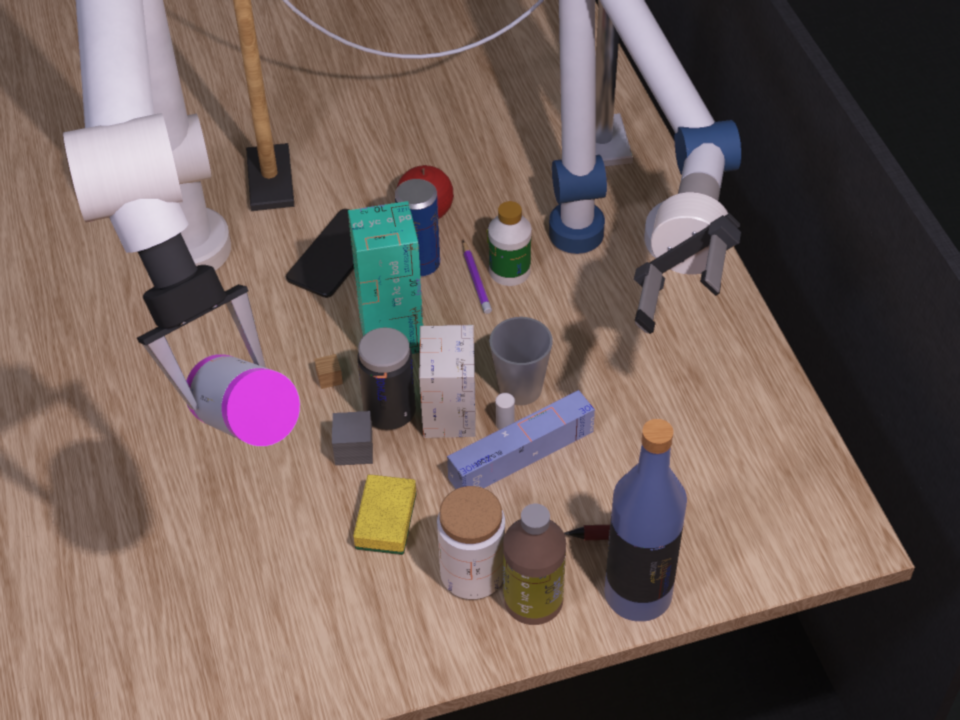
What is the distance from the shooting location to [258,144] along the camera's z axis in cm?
214.9

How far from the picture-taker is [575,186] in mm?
2031

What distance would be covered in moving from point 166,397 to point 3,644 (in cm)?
36.8

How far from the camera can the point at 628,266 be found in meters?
2.10

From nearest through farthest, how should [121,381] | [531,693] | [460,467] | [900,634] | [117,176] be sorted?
[117,176] → [460,467] → [121,381] → [900,634] → [531,693]

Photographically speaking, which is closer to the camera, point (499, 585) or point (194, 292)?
point (194, 292)

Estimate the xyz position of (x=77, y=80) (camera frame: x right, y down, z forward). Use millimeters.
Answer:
(-590, -410, 2350)

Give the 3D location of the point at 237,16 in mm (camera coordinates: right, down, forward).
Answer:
(-300, -425, 1982)

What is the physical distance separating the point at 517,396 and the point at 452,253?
10.65 inches

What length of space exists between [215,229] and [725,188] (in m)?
0.80

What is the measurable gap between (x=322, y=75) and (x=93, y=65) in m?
0.90

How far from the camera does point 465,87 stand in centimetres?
232.9

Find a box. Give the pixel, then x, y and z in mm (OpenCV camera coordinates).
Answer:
(387, 270), at (-109, -105, 1885)

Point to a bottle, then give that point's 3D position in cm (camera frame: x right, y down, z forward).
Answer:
[534,567], at (5.7, 21.7, 167.5)

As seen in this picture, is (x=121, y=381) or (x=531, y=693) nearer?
(x=121, y=381)

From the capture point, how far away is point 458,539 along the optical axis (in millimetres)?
1697

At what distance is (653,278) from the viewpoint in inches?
65.80

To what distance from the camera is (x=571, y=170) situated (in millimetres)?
2027

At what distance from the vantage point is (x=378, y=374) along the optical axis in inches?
73.00
